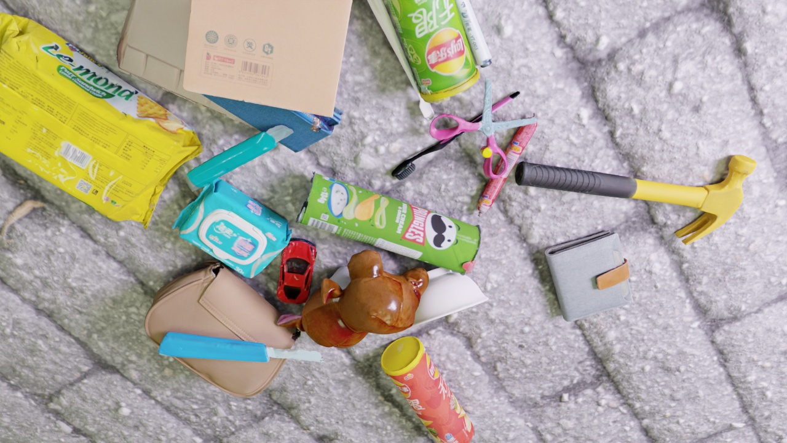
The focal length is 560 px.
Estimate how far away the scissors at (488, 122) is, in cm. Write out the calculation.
Opposite edges: (433, 118), (507, 174)
Real size across the view: about 11.3 cm
Apparent size = sqrt((507 - 433)^2 + (174 - 118)^2) = 93 px
Distance = focal length * real size / apparent size = 560 * 11.3 / 93 = 68.0 cm
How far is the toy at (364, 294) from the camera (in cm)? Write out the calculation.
Opposite edges: (277, 324), (427, 274)
Real size across the view: about 21.4 cm
Apparent size = sqrt((427 - 277)^2 + (324 - 274)^2) = 158 px
Distance = focal length * real size / apparent size = 560 * 21.4 / 158 = 75.8 cm
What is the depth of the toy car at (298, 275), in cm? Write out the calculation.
Opposite edges: (301, 238), (290, 303)
Real size across the view: about 9.3 cm
Apparent size = sqrt((301 - 290)^2 + (303 - 238)^2) = 66 px
Distance = focal length * real size / apparent size = 560 * 9.3 / 66 = 78.9 cm
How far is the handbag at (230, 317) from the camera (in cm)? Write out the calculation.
Opposite edges: (162, 286), (274, 377)
Real size across the view: about 20.8 cm
Apparent size = sqrt((274 - 162)^2 + (377 - 286)^2) = 144 px
Distance = focal length * real size / apparent size = 560 * 20.8 / 144 = 80.9 cm
